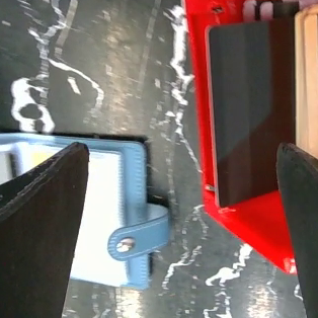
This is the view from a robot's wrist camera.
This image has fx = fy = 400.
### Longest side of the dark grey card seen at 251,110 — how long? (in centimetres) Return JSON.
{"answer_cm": 8.4}

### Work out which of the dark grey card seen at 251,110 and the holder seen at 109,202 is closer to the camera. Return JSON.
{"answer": "dark grey card"}

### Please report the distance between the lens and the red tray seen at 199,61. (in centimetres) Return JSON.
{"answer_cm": 18.8}

